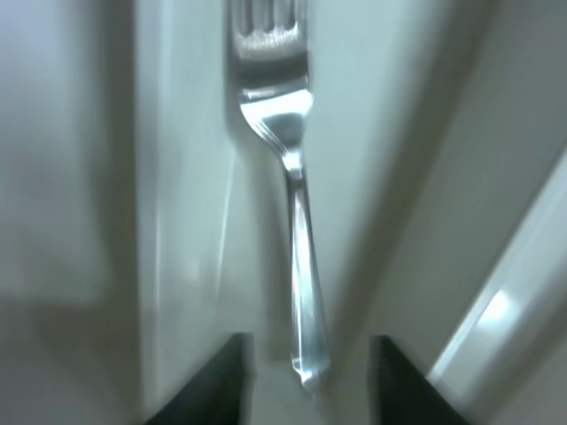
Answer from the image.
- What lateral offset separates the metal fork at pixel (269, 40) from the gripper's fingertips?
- Just about 1.2cm to the left.
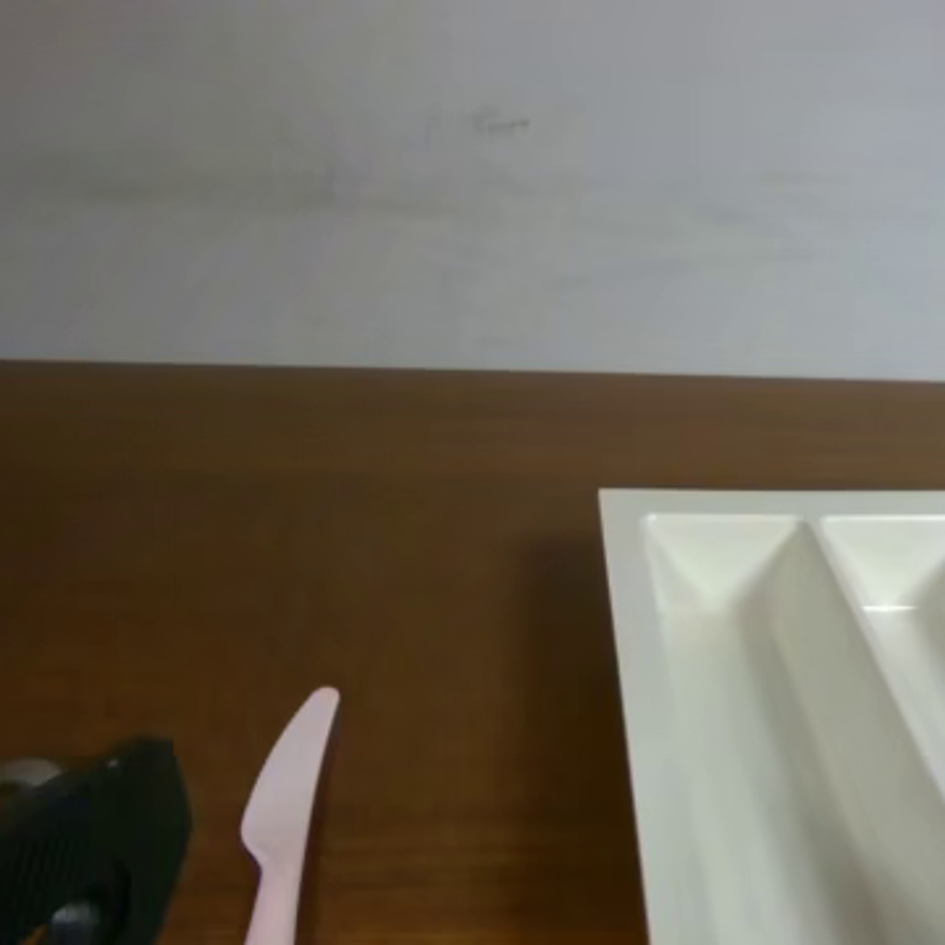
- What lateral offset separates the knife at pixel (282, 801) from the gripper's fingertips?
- Just about 10.5cm to the left.
